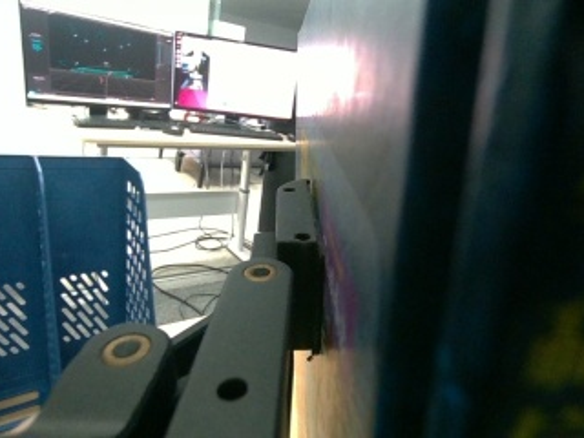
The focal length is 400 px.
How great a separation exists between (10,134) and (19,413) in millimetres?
1772

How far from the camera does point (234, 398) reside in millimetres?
57

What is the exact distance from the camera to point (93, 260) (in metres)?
0.454

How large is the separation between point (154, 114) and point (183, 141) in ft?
1.371

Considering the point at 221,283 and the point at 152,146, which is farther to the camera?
the point at 221,283

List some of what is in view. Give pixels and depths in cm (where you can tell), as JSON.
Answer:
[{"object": "book", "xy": [484, 219]}, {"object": "rack", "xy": [10, 294], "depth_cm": 42.0}]

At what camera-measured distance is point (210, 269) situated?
217.5cm

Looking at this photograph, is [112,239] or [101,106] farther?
[101,106]

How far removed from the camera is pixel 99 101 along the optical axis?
1.726 meters

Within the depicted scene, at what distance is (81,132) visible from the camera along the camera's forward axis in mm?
1560

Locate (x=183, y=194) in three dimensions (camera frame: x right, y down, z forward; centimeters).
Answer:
(-56.9, -12.9, 209.9)

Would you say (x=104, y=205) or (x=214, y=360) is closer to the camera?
(x=214, y=360)

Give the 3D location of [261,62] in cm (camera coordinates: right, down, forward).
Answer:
(-15.4, -80.3, 204.0)

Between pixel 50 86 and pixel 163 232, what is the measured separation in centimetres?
111.5

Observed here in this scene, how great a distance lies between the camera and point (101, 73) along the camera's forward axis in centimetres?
170.1

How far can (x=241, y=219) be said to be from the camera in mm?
2356

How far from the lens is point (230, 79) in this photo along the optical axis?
2030 mm

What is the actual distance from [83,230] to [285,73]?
1831 mm
